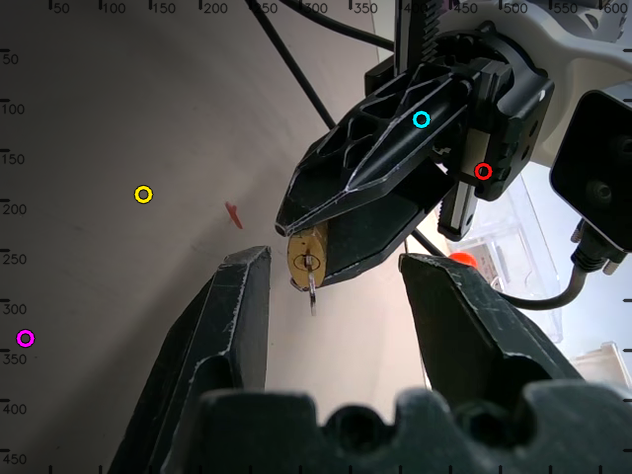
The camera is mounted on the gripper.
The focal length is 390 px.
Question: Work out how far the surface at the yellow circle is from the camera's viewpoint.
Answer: Its depth is about 15.6 centimeters.

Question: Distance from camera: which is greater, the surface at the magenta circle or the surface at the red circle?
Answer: The surface at the red circle.

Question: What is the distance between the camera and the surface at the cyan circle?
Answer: Roughly 11.2 centimeters from the viewpoint.

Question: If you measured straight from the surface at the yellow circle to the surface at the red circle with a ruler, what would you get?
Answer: I get 12.9 centimeters.

